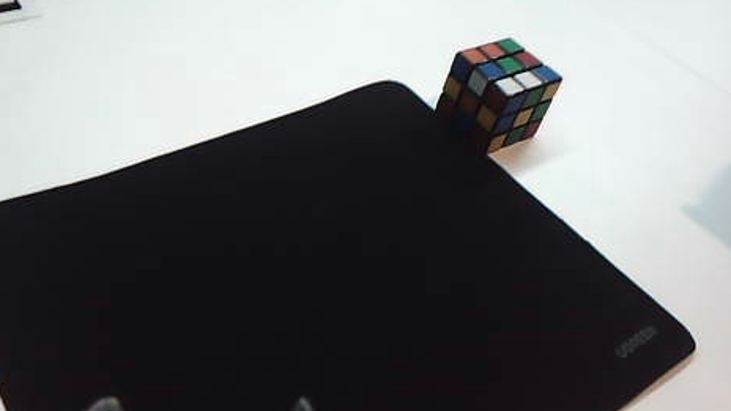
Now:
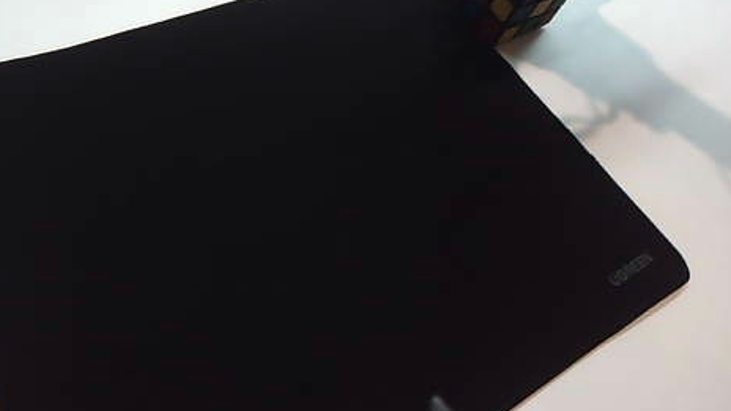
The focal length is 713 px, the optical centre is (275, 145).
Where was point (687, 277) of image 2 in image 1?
[693, 348]
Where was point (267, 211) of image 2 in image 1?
[285, 304]
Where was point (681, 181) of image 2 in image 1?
[677, 261]
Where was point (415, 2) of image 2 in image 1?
[408, 120]
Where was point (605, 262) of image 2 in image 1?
[611, 337]
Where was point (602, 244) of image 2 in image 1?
[606, 321]
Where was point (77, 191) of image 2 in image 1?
[113, 294]
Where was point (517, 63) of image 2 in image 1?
[509, 167]
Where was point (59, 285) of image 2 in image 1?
[98, 377]
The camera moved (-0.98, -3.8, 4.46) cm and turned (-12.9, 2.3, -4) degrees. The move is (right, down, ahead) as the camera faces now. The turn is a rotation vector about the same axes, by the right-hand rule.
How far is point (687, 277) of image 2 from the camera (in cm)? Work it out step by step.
Match in image 1: (693, 348)
Lens distortion: small
With the camera's turn undone = (693, 348) rotated by (12.9, -2.3, 4) degrees = (631, 205)
Shift in y = 205 - 277 = -72 px
Pixels from centre = 205 - 145 = 60 px
Depth = (focal length * move down - pixels from centre * move ahead) / shift = (713 * (-3.8) - 60 * 4.46) / (-72) = (-2709.4 - 267.6) / (-72) = -2977 / (-72) = 41.3 cm
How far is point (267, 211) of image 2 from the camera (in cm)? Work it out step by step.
Match in image 1: (285, 304)
Lens distortion: small
With the camera's turn undone = (285, 304) rotated by (12.9, -2.3, 4) degrees = (251, 140)
Shift in y = 140 - 211 = -71 px
Pixels from centre = 140 - 145 = -5 px
Depth = (focal length * move down - pixels from centre * move ahead) / shift = (713 * (-3.8) - (-5) * 4.46) / (-71) = (-2709.4 - (-22.3)) / (-71) = -2687.1 / (-71) = 37.8 cm
